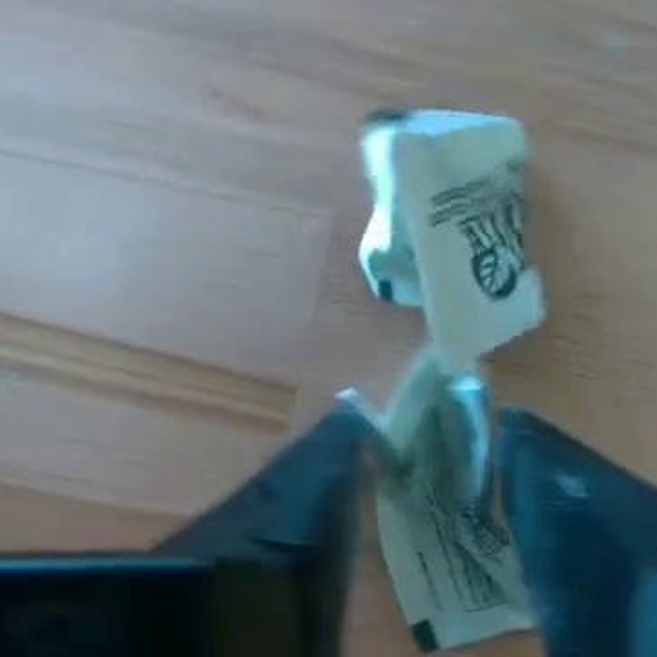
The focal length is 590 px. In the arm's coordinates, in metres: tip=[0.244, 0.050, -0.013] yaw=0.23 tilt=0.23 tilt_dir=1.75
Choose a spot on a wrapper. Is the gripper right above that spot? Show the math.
Wrapper: pixel (444, 479)
Where the gripper would land: (436, 437)
Gap right in the image ≈ 0.000 m
Gap up in the image ≈ -0.002 m
Image right, in the arm's axes = (cos(yaw), sin(yaw)) = (cos(0.23), sin(0.23)) = (0.974, 0.228)
Image up, in the arm's axes = (-sin(yaw), cos(yaw)) = (-0.228, 0.974)
Move = gap right * image right + gap up * image up = 0.000 * (0.974, 0.228) + (-0.002) * (-0.228, 0.974) = (0.000, -0.002) m
Goal = tip + move = (0.244, 0.050) + (0.000, -0.002) = (0.244, 0.048) m
Length of the move = sqrt(0.000^2 + (-0.002)^2) = 0.002 m
Lined up (within 0.02 m)? 0.002 < 0.02, so yes
